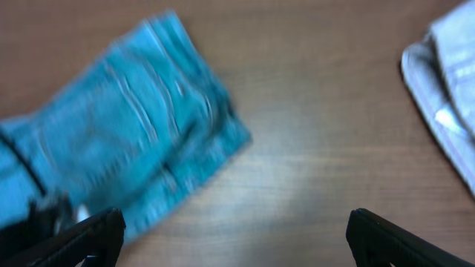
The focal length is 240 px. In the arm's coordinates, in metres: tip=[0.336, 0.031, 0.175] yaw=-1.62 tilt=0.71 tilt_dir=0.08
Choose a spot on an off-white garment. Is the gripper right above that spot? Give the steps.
Off-white garment: pixel (453, 88)
Spot straight below the gripper: (254, 208)
Gap right in the picture ~ 0.202 m
Gap up in the picture ~ 0.118 m
Picture right, in the arm's axes = (cos(yaw), sin(yaw)) = (cos(-1.62), sin(-1.62)) = (-0.049, -0.999)
Picture up, in the arm's axes = (-sin(yaw), cos(yaw)) = (0.999, -0.049)
Move = gap right * picture right + gap up * picture up = 0.202 * (-0.049, -0.999) + 0.118 * (0.999, -0.049) = (0.108, -0.208) m
Goal = tip + move = (0.336, 0.031) + (0.108, -0.208) = (0.444, -0.177) m
Length of the move = sqrt(0.108**2 + (-0.208)**2) = 0.234 m
Lined up (within 0.02 m)? 0.234 >= 0.02, so no
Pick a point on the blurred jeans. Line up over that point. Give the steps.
Blurred jeans: pixel (127, 148)
Spot straight below the gripper: (254, 208)
Gap right in the picture ~ -0.155 m
Gap up in the picture ~ 0.068 m
Picture right, in the arm's axes = (cos(yaw), sin(yaw)) = (cos(-1.62), sin(-1.62)) = (-0.049, -0.999)
Picture up, in the arm's axes = (-sin(yaw), cos(yaw)) = (0.999, -0.049)
Move = gap right * picture right + gap up * picture up = -0.155 * (-0.049, -0.999) + 0.068 * (0.999, -0.049) = (0.076, 0.152) m
Goal = tip + move = (0.336, 0.031) + (0.076, 0.152) = (0.412, 0.183) m
Length of the move = sqrt(0.076**2 + 0.152**2) = 0.170 m
Lined up to begin with (within 0.02 m)? 0.170 >= 0.02, so no
